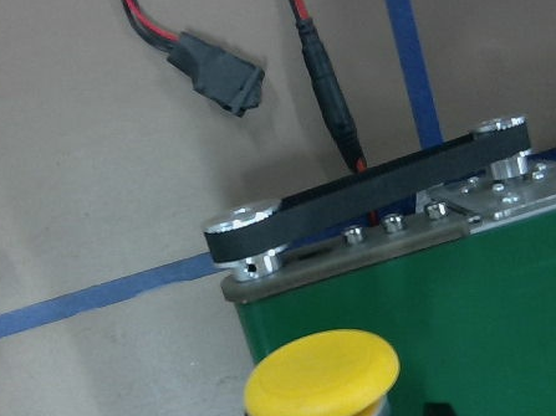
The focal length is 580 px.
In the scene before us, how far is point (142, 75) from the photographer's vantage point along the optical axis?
24.1cm

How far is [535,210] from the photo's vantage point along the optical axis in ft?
0.61

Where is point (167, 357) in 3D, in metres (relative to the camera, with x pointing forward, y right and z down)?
(0.262, -0.050, 0.068)

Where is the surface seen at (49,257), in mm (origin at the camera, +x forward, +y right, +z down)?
(253, -99, 22)

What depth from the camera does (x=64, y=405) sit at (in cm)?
26.4

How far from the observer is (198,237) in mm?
253

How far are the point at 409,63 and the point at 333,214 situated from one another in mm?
93

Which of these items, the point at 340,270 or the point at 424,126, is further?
the point at 424,126

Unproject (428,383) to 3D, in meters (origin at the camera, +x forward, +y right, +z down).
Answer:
(0.191, 0.051, 0.059)

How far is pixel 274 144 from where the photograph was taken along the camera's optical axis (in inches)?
9.74

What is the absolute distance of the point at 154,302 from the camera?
10.12 inches

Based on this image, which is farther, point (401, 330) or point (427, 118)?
point (427, 118)

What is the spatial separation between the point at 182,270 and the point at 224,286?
6.9 cm

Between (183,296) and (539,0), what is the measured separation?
0.653 feet

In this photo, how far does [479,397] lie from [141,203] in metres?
0.15

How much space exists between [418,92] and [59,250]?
0.17 metres

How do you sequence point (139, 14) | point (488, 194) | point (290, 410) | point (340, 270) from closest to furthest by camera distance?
point (290, 410) < point (340, 270) < point (488, 194) < point (139, 14)

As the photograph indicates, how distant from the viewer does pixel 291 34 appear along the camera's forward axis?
24.1 cm

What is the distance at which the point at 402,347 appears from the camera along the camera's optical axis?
18.9 centimetres

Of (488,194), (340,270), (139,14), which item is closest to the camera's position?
(340,270)

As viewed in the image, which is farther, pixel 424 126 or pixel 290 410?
pixel 424 126

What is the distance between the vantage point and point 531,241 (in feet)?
0.61

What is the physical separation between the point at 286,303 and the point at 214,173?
85 millimetres
